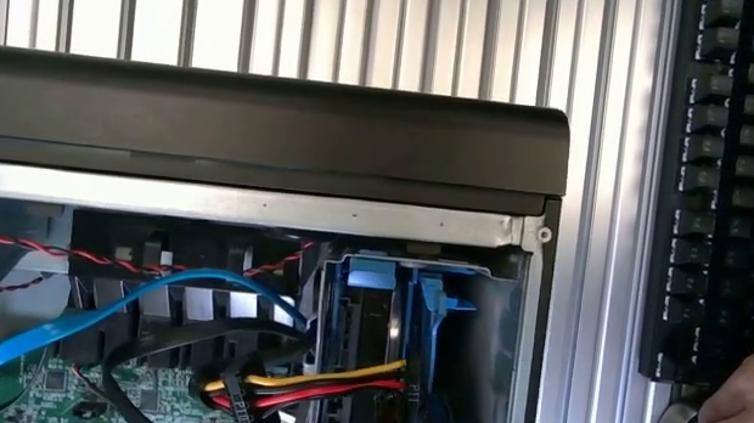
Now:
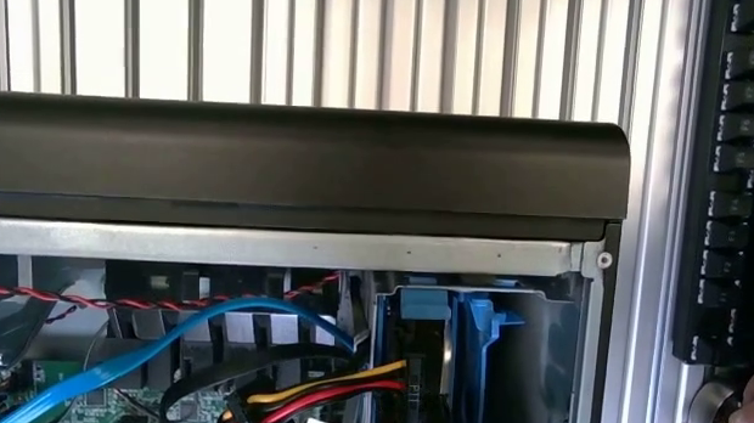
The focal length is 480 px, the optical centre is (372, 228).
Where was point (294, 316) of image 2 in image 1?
[254, 295]
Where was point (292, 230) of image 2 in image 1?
[244, 188]
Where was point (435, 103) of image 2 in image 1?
hidden
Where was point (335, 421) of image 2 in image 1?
[290, 411]
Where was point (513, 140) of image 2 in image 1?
[463, 116]
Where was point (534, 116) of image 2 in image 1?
hidden
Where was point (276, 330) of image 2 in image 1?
[235, 308]
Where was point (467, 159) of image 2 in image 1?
[414, 130]
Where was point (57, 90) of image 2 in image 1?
hidden
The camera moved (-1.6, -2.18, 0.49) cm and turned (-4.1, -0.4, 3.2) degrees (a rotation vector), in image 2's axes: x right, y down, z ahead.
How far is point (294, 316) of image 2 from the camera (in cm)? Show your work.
Same point in image 1: (254, 295)
Lens distortion: small
With the camera's turn undone = (254, 295) rotated by (4.1, 0.4, -3.2) degrees = (261, 267)
Shift in y = 267 - 316 = -49 px
Pixels from centre = 267 - 228 = 39 px
Depth = (focal length * move down - pixels from centre * move ahead) / shift = (480 * (-2.18) - 39 * 0.49) / (-49) = (-1046.4 - 19.11) / (-49) = -1065.51 / (-49) = 21.7 cm
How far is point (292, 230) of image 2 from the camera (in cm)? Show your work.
Same point in image 1: (244, 188)
Lens distortion: small
With the camera's turn undone = (244, 188) rotated by (4.1, 0.4, -3.2) degrees = (244, 160)
Shift in y = 160 - 230 = -70 px
Pixels from centre = 160 - 228 = -68 px
Depth = (focal length * move down - pixels from centre * move ahead) / shift = (480 * (-2.18) - (-68) * 0.49) / (-70) = (-1046.4 - (-33.32)) / (-70) = -1013.08 / (-70) = 14.5 cm
